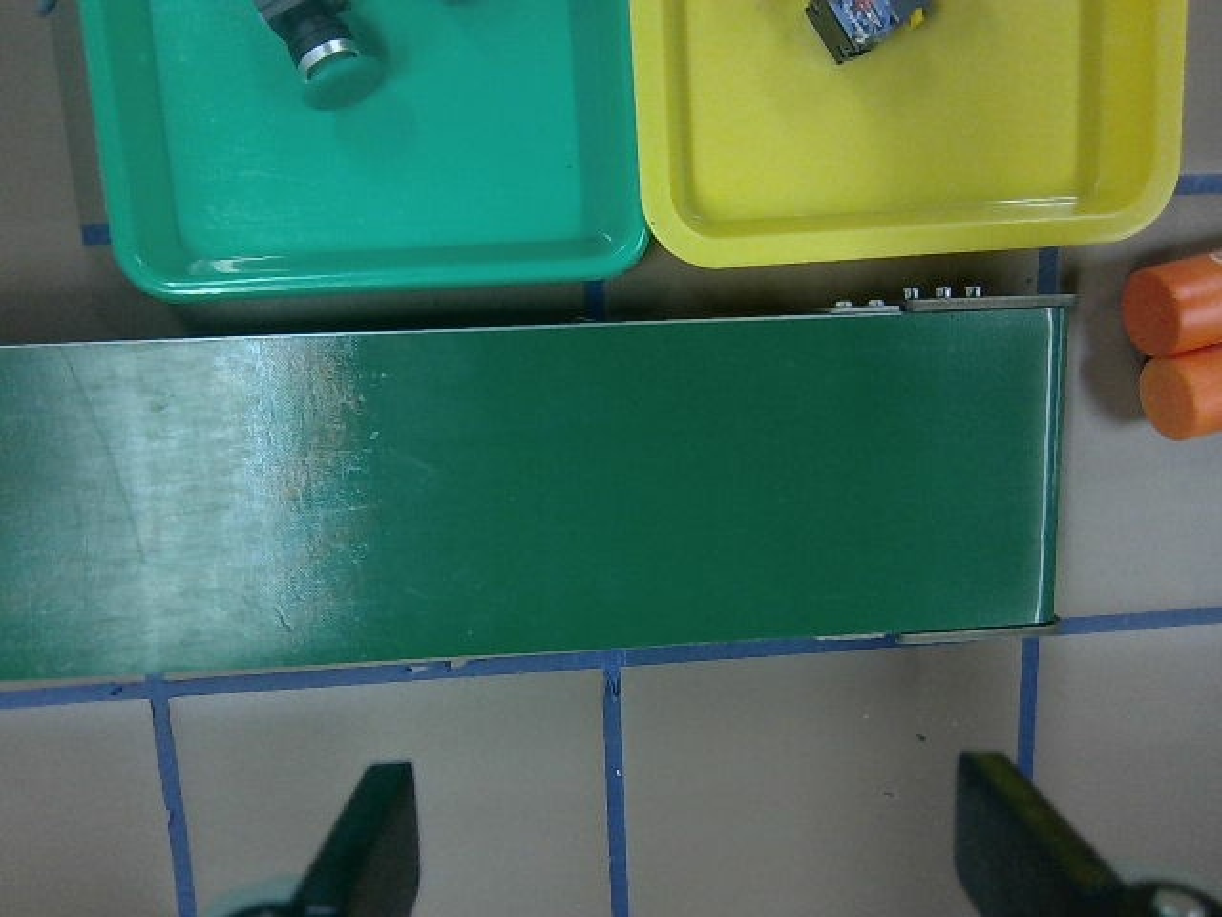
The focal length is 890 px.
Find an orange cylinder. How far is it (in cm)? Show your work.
Location: (1173, 300)
Edges: (1167, 264), (1186, 350)
Apparent size = √((1186 − 1167)² + (350 − 264)²) = 88 px
Actual size ≈ 4.4 cm
Depth = focal length × actual size / apparent size = 890 × 4.4 / 88 = 44.5 cm
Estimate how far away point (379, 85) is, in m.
0.425
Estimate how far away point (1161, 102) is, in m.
0.424
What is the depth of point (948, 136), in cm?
44.4
